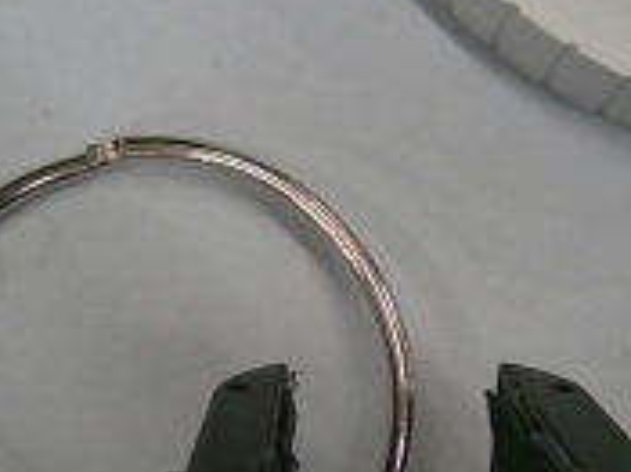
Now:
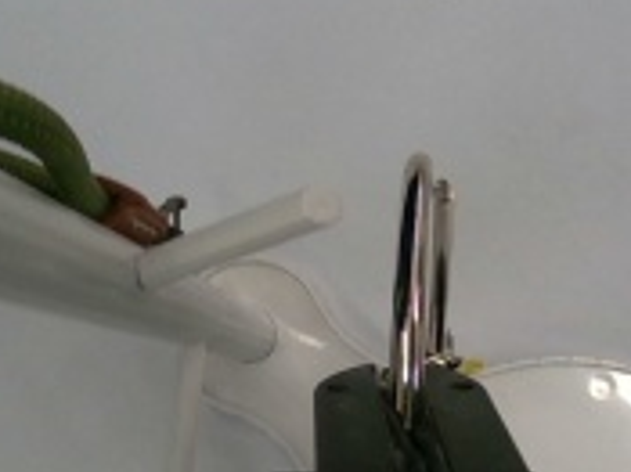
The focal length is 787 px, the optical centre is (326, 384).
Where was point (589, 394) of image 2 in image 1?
out of view
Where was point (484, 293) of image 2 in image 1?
out of view
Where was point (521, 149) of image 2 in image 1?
out of view
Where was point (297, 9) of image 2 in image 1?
out of view
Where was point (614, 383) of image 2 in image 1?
out of view
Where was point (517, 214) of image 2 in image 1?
out of view
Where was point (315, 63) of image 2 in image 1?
out of view
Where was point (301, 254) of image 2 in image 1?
out of view
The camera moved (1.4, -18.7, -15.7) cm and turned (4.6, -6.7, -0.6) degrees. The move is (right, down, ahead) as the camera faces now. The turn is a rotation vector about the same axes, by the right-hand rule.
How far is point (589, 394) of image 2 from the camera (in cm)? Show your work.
In image 1: out of view, so can't triangulate
Estimated depth ≈ 26.8 cm
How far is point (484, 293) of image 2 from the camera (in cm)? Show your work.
In image 1: out of view, so can't triangulate
Estimated depth ≈ 28.5 cm
